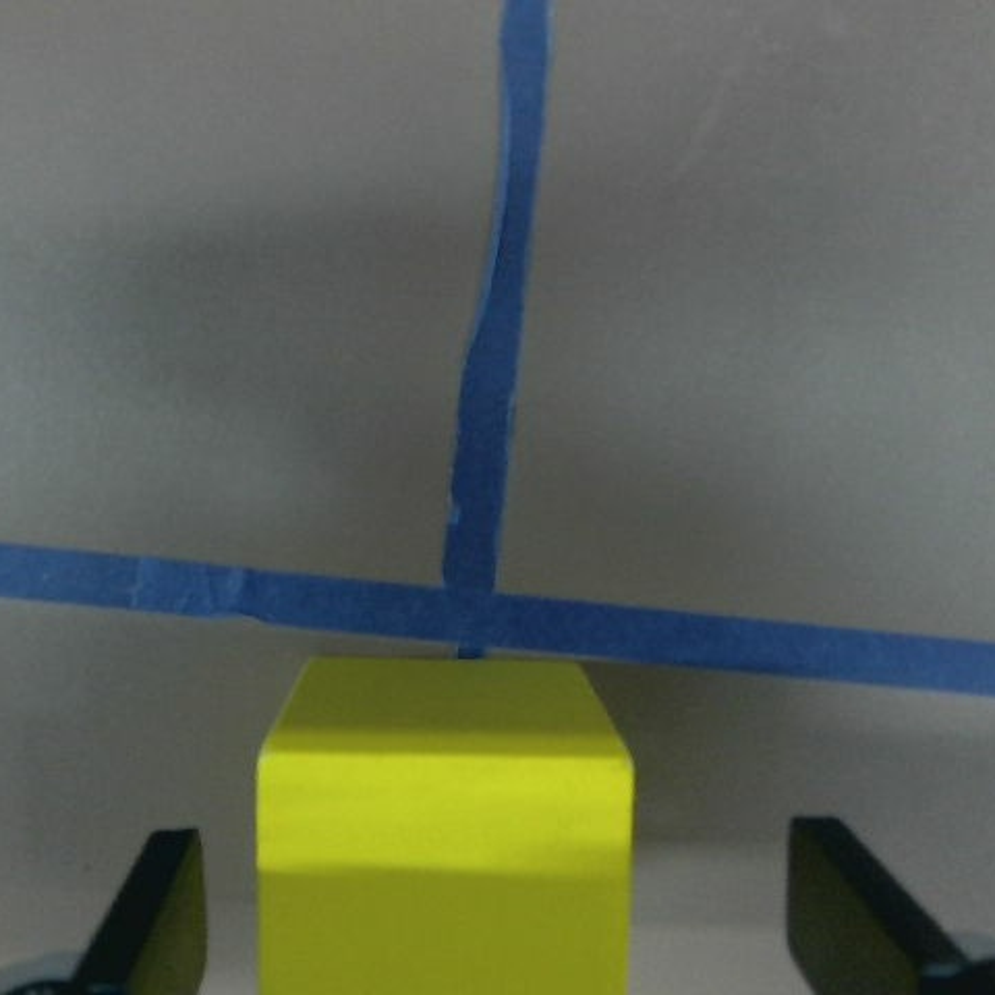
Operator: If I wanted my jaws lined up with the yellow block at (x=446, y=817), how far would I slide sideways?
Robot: 0.8 centimetres left.
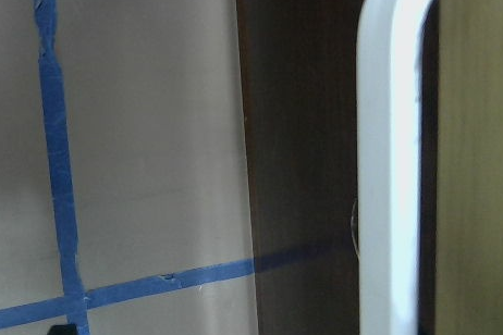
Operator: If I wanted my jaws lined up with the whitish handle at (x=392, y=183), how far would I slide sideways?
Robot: 3.8 centimetres right.
